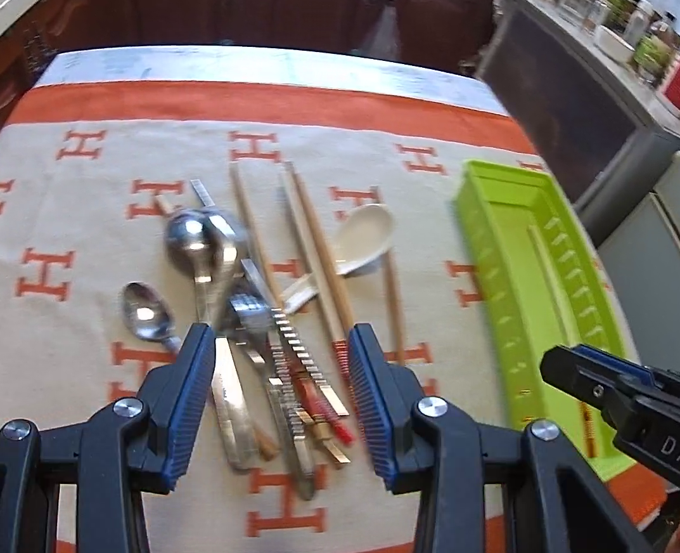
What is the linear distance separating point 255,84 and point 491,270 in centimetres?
32.5

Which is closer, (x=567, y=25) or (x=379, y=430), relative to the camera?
(x=379, y=430)

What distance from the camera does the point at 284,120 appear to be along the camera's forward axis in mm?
377

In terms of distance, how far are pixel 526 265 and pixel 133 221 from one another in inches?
13.99

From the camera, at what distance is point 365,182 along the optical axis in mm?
356

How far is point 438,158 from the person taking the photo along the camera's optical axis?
403 millimetres

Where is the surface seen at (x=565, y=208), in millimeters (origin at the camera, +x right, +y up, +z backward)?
(233, 60, -346)

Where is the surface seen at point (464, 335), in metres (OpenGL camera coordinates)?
(0.099, -0.048, -0.296)

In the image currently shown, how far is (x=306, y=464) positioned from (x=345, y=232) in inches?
6.79

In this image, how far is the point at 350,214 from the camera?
0.303 meters

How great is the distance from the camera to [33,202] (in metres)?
0.256

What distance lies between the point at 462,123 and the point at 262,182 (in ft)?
0.941

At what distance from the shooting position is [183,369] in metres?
0.091

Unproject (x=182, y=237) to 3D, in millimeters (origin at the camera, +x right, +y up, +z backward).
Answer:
(-111, 26, -259)

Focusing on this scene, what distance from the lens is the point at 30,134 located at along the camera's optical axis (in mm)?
289

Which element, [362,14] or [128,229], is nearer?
[128,229]

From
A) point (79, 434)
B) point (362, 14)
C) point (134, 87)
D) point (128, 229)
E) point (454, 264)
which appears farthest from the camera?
point (362, 14)

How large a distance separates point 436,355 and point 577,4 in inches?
40.62

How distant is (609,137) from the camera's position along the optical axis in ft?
2.088

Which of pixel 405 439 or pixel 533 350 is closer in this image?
pixel 405 439

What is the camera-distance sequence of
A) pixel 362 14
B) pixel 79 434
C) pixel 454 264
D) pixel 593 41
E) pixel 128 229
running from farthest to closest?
pixel 362 14
pixel 593 41
pixel 454 264
pixel 128 229
pixel 79 434

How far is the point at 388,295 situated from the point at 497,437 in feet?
0.724

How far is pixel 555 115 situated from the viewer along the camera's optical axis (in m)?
0.780
